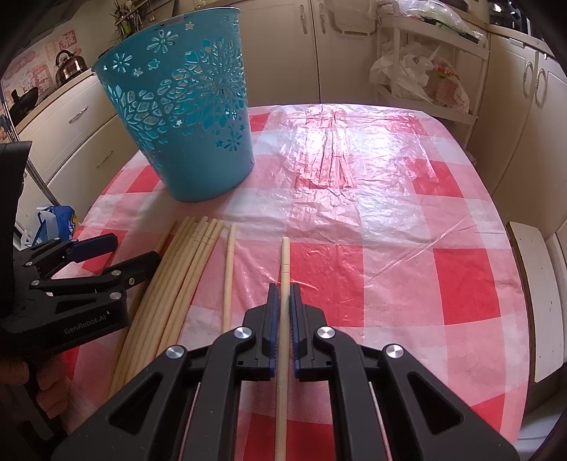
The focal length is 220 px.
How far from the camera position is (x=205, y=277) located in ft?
0.478

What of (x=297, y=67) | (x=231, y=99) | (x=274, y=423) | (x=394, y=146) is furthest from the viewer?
(x=297, y=67)

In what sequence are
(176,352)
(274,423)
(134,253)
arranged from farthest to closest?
1. (134,253)
2. (274,423)
3. (176,352)

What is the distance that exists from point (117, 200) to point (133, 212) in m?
0.055

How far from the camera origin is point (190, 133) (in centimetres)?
13.6

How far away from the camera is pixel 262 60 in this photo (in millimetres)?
717

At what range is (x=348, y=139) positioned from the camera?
0.224 m

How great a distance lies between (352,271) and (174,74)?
0.565 feet

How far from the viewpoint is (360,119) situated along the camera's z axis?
9.85 inches

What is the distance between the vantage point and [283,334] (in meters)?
0.117

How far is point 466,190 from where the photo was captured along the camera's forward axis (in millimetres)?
158

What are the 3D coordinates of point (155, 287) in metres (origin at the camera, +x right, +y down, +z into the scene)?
(-0.099, 0.038, 0.142)

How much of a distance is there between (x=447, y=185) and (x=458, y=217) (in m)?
0.041

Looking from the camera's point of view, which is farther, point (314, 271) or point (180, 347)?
point (314, 271)

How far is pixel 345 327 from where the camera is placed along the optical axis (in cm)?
11.4

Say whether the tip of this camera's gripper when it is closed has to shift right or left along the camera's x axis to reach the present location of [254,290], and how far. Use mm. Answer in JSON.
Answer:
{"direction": "left", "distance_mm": 21}

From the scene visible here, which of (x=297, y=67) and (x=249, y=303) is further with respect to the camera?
(x=297, y=67)

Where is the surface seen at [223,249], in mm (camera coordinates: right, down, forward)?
(-46, 9, 158)

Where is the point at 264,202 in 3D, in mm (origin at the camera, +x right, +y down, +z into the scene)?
(-17, -29, 182)

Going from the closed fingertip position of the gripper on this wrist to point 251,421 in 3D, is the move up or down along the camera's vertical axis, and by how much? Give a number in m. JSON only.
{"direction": "down", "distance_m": 0.063}

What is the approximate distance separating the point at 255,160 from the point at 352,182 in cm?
10.3

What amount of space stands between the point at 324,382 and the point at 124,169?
0.376 m

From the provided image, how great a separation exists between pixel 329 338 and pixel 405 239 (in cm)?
10.5

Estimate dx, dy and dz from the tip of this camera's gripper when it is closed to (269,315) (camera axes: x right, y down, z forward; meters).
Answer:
(-0.008, -0.002, -0.036)

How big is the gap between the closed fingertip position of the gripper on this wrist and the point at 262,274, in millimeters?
24

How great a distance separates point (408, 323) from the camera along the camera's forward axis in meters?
0.108

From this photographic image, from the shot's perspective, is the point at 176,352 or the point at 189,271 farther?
the point at 189,271
